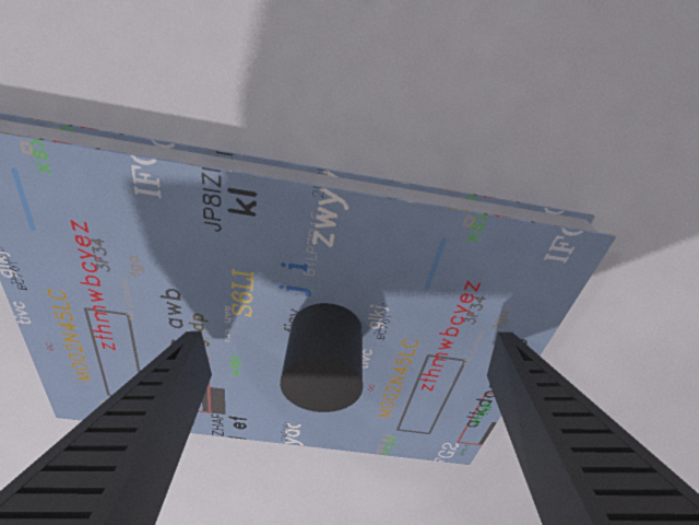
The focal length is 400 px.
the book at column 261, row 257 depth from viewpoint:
4.4 in
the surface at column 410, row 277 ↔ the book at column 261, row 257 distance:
1.7 in
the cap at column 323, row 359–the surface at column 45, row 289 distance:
3.5 in
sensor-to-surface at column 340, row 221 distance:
4.2 in
